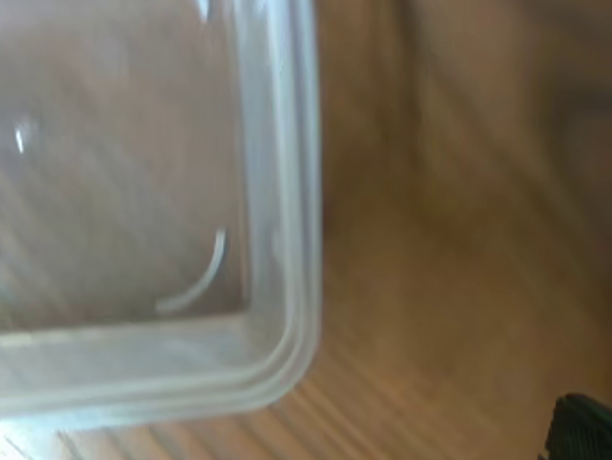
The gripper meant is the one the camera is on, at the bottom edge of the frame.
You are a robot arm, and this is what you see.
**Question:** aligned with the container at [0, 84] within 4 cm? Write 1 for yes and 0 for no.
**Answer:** 0

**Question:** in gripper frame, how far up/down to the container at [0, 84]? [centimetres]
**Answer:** 2.5 cm up

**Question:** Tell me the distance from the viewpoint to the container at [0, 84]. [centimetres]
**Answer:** approximately 23.7 cm

